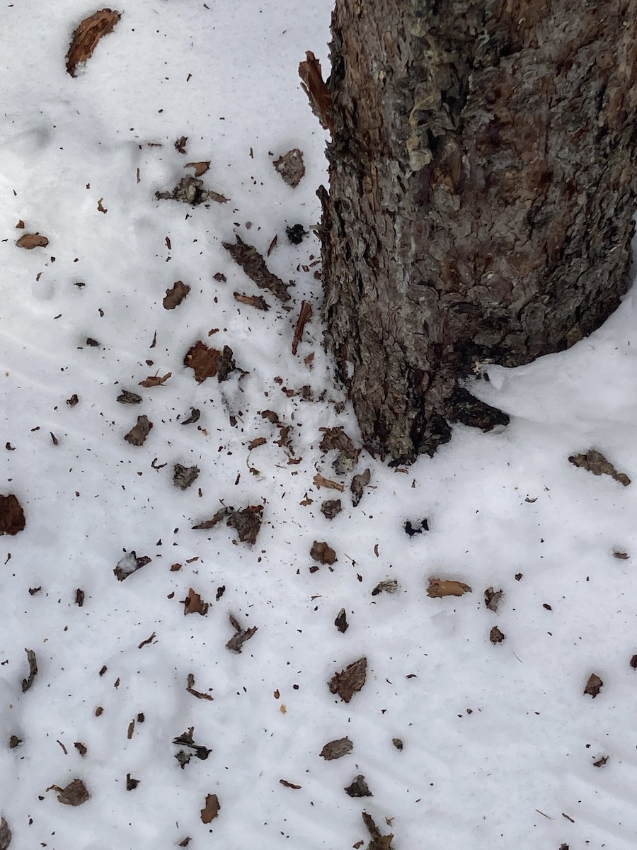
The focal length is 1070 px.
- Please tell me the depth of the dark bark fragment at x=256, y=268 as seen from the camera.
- 111.0cm.
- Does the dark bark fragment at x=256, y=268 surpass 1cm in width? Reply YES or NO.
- YES.
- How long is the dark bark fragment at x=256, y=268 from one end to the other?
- 9.0cm.
